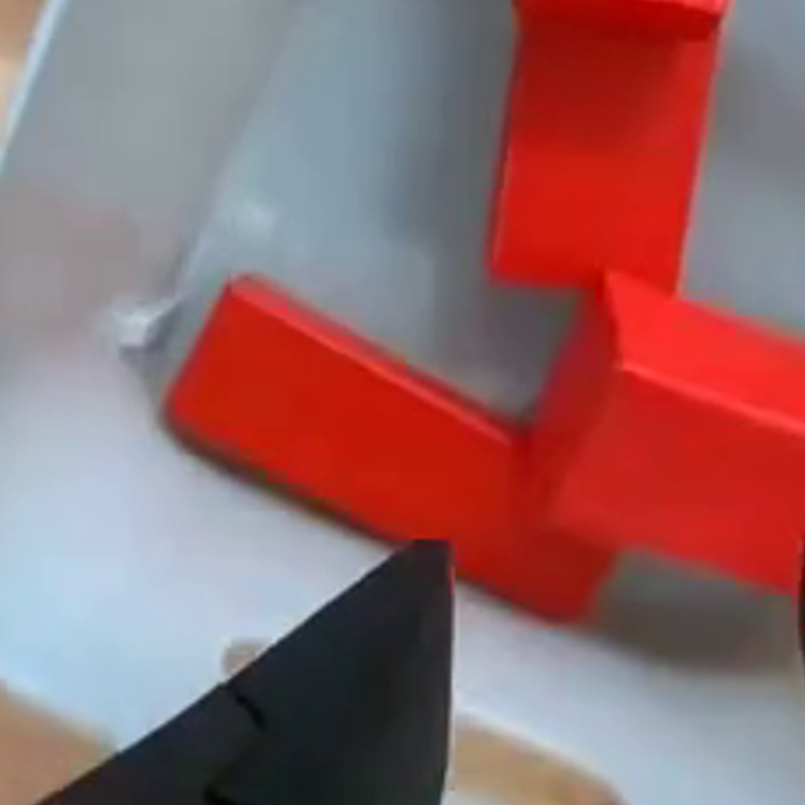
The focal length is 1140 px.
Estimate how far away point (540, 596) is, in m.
0.199
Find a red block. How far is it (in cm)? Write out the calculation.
Pixel: (733, 442)
Edge pixels: (718, 568), (798, 344)
Size in pixels = √((798 - 718)² + (568 - 344)²) = 238 px
Real size ≈ 3.7 cm
Distance from the camera = focal length · real size / size in pixels = 1140 · 3.7 / 238 = 17.7 cm
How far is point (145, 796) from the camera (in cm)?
6.0
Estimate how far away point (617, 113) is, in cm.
16.7
